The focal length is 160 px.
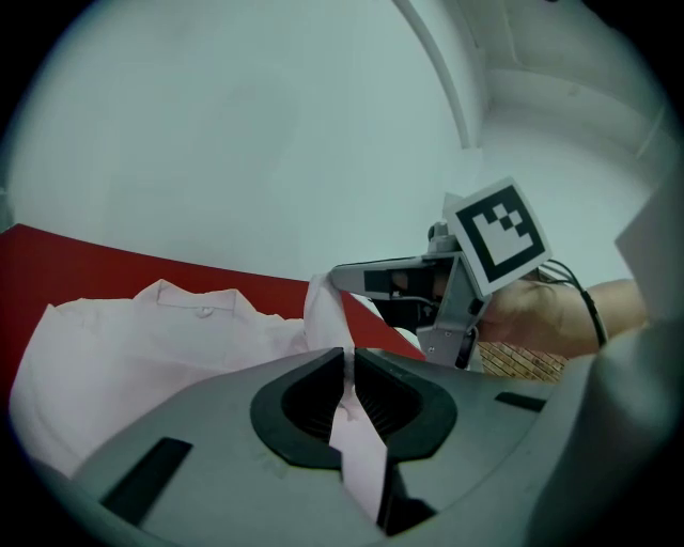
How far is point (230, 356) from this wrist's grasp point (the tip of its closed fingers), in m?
0.199

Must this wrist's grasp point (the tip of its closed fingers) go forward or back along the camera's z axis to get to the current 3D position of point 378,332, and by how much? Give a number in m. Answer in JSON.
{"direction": "forward", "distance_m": 0.360}

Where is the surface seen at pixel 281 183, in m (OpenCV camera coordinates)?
(-0.177, -0.243, 0.397)

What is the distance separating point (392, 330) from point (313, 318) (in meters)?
0.450

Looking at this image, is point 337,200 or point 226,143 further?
point 337,200

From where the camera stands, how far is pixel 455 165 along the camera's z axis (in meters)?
0.981

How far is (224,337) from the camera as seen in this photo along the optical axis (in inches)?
8.25

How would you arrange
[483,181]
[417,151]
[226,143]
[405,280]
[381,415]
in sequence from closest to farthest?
[381,415]
[405,280]
[226,143]
[417,151]
[483,181]

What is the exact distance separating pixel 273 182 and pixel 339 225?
28.1cm

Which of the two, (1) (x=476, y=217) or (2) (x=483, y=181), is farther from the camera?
(2) (x=483, y=181)

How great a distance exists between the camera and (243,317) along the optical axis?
0.261 metres

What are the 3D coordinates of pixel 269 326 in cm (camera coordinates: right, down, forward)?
(-14.2, 10.4, 27.7)

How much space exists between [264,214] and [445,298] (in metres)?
0.461

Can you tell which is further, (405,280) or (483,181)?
(483,181)

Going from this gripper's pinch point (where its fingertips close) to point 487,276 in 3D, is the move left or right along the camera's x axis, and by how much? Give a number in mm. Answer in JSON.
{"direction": "right", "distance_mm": 80}

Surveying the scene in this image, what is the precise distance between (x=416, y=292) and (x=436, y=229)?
0.073 m

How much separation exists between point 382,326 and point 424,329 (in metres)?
0.422

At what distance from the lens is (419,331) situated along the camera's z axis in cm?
12.9

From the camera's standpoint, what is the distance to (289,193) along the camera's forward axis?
0.425 metres

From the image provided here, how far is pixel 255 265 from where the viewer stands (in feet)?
1.486

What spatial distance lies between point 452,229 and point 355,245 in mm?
609

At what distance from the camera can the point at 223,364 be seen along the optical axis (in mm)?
167

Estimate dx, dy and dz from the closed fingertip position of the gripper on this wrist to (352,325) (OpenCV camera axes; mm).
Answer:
(10, 102, 337)

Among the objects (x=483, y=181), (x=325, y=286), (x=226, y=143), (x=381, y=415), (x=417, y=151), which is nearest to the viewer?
(x=381, y=415)

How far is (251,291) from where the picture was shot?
37.0 cm

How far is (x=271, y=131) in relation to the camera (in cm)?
31.3

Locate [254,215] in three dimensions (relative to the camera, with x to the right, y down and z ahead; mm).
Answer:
(-246, -151, 392)
